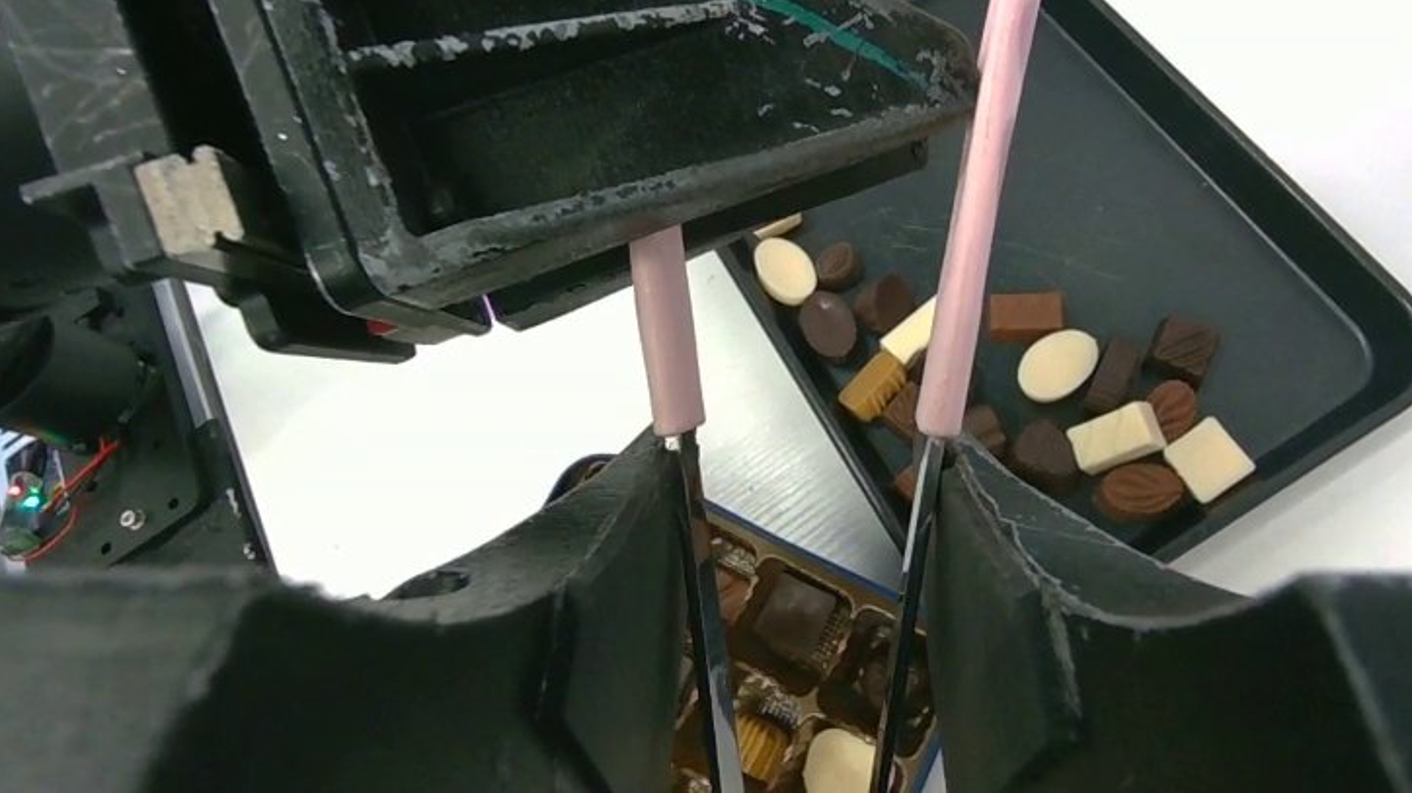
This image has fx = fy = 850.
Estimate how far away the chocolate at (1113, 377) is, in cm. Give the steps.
Real span ≈ 3.5 cm
Edges: (1099, 414), (1128, 342)
Span in the image = √((1128 - 1099)² + (414 - 342)²) = 78 px
Depth = focal length × real span / span in the image = 850 × 3.5 / 78 = 38.1 cm
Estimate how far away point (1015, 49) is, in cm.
11.7
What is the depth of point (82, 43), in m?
0.080
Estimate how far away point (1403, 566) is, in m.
0.336
